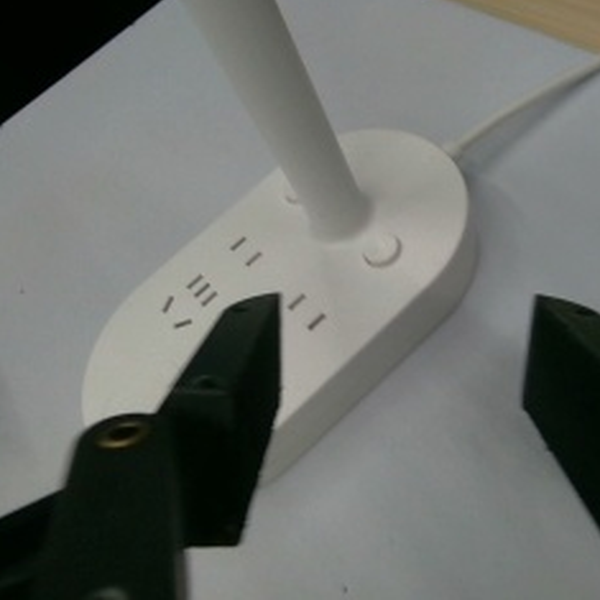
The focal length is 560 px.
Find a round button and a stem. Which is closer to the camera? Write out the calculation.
Round button: pixel (381, 251), depth ≈ 21.0 cm
Stem: pixel (282, 103), depth ≈ 16.5 cm
Comparison: 16.5 < 21.0
Closer to the camera: stem
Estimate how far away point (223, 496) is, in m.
0.075
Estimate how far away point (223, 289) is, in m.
0.228
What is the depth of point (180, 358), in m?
0.217
